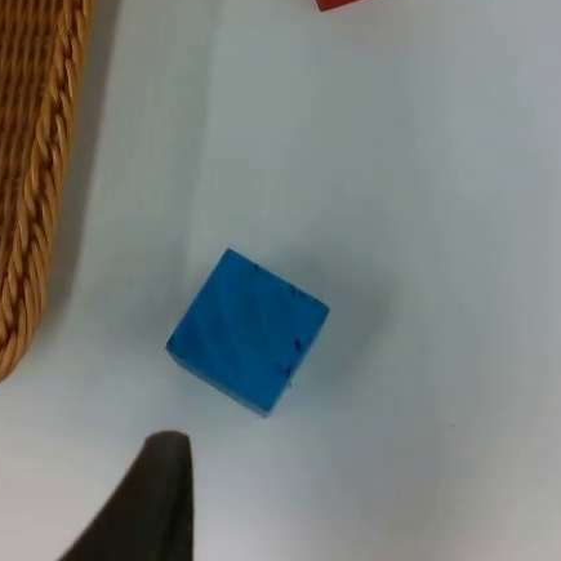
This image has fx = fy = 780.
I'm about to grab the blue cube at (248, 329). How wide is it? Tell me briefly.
Something like 49 mm.
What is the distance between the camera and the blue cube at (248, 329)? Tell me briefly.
The depth is 316 mm.
